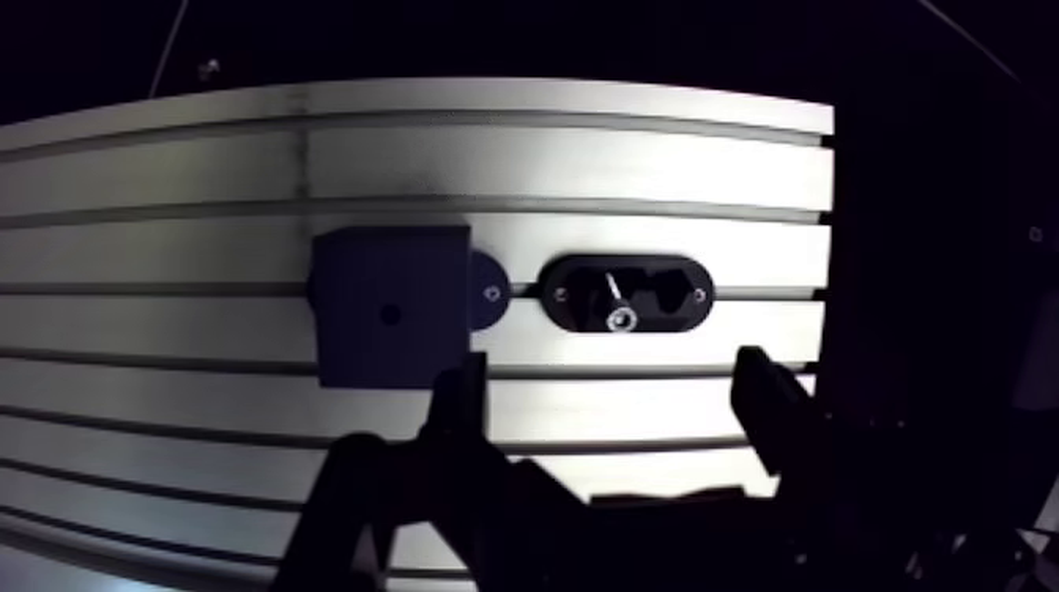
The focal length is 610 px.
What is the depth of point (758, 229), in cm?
34.9
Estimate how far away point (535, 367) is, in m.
0.368
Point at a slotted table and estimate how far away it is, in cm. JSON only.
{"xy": [631, 156], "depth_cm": 33.9}
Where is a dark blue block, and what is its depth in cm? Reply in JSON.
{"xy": [390, 307], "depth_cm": 28.2}
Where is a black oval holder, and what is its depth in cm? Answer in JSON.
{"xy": [626, 295], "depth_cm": 31.6}
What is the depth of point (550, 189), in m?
0.342
